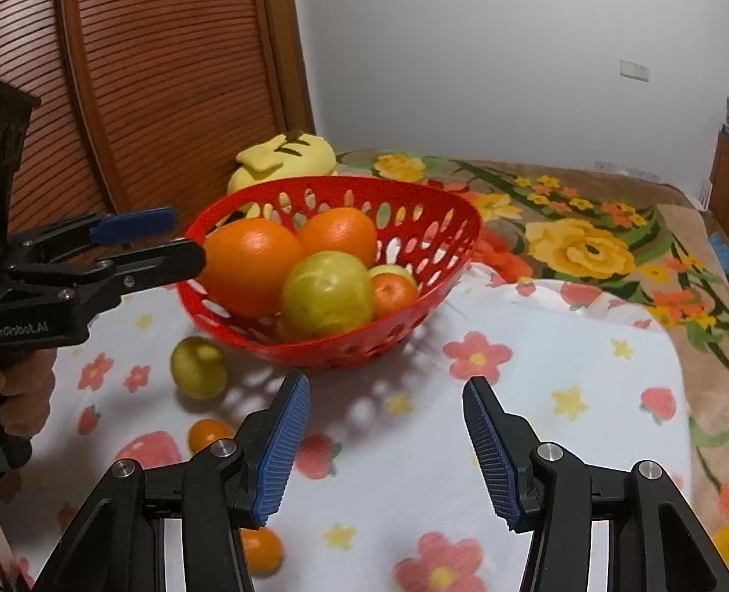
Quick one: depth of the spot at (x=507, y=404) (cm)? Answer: 23.7 cm
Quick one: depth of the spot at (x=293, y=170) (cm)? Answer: 102.9 cm
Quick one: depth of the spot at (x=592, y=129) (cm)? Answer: 148.4 cm
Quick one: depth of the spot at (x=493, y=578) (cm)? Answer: 14.7 cm
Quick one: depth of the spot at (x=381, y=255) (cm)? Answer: 35.4 cm
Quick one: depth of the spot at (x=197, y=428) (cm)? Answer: 21.9 cm
